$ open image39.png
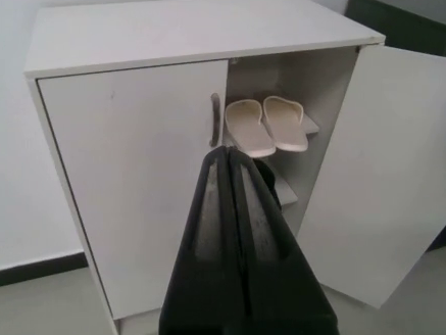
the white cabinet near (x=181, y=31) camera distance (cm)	43.2
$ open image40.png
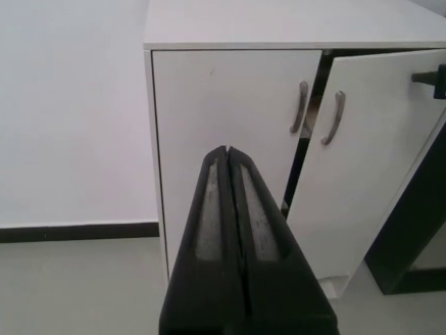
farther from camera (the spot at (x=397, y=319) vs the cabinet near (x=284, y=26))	spot at (x=397, y=319)
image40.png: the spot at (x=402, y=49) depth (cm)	46.8
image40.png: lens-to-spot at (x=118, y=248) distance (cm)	96.7
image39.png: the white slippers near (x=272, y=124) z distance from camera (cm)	59.7
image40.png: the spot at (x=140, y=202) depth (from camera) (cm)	92.3
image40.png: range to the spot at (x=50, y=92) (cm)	67.1
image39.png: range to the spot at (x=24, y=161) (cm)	65.4
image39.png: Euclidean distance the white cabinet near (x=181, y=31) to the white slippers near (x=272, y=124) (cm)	24.0
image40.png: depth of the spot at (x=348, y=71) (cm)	46.4
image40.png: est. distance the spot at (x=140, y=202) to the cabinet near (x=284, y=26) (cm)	62.8
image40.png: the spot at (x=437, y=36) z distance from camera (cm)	46.8
